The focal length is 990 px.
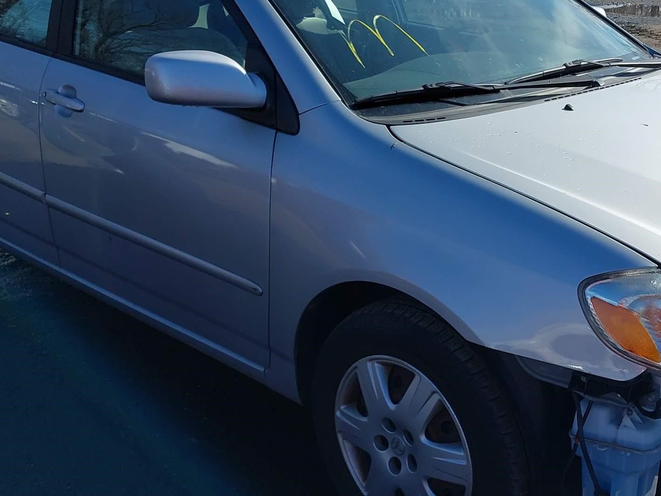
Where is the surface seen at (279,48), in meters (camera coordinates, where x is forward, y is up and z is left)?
(2.93, 0.59, 0.15)

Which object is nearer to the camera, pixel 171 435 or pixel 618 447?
pixel 618 447

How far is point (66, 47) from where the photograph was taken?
3667mm

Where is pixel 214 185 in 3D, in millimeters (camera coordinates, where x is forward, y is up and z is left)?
(3017, 189, 350)

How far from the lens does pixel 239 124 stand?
2955mm

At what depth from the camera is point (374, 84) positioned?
295 cm

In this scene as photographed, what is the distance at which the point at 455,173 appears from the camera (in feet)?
8.18

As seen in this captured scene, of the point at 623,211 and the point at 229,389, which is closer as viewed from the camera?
the point at 623,211

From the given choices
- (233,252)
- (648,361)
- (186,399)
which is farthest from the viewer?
(186,399)

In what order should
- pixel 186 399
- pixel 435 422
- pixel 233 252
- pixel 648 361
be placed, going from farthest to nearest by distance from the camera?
pixel 186 399 > pixel 233 252 > pixel 435 422 > pixel 648 361

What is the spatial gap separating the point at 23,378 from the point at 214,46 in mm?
1576

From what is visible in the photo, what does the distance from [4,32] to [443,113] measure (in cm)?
205

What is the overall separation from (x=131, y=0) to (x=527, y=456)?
2152mm

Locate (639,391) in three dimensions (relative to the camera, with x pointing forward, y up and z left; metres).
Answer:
(2.25, -0.33, -0.71)

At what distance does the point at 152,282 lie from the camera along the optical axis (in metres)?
3.40

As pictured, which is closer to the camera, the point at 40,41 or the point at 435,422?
the point at 435,422

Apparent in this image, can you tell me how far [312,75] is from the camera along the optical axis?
2.87m

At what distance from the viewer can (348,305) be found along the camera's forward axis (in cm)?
280

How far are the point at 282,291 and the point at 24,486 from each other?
1.09 meters

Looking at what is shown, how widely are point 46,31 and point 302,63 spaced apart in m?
1.36

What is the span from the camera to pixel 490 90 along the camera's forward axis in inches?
121

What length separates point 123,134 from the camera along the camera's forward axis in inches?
131

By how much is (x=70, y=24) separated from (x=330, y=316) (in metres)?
1.61
